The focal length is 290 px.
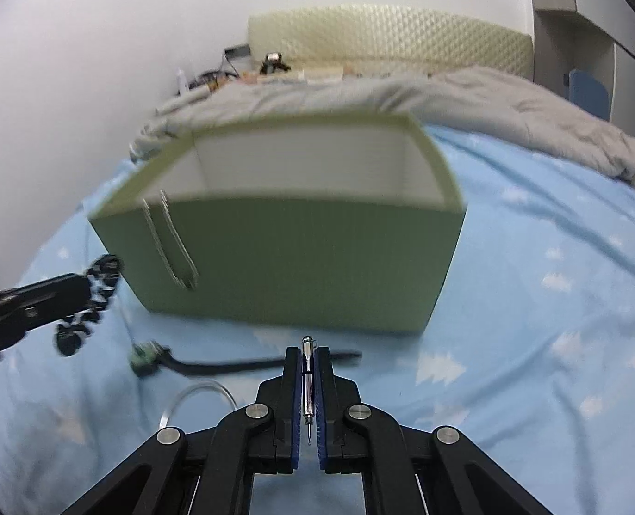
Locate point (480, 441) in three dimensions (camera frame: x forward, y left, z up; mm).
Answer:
(120, -97, -104)

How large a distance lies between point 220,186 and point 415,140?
228 millimetres

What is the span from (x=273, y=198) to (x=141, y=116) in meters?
1.47

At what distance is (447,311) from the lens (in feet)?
0.67

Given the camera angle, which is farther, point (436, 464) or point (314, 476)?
point (314, 476)

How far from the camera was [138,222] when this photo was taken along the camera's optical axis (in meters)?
0.15

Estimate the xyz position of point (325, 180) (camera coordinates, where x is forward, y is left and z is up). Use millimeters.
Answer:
(309, -9, 86)

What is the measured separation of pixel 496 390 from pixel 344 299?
0.12 m

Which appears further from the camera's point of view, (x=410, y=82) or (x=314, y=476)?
(x=410, y=82)

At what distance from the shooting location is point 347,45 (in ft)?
4.18

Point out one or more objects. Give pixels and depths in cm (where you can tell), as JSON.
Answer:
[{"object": "thin silver pendant", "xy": [307, 385], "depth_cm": 9.8}, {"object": "green open box", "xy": [297, 260], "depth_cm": 16.0}, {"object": "green flower charm", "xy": [214, 367], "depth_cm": 17.7}, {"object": "silver bangle", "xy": [195, 399]}, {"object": "silver bead chain", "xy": [179, 236]}]

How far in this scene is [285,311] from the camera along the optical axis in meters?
0.19

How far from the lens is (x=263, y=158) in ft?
0.97

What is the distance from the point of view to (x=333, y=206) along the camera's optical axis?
0.440 ft

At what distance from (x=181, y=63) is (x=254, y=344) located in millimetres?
1881

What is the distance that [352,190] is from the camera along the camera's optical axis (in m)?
0.31

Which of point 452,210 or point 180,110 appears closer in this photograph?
point 452,210

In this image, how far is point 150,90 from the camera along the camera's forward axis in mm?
1122
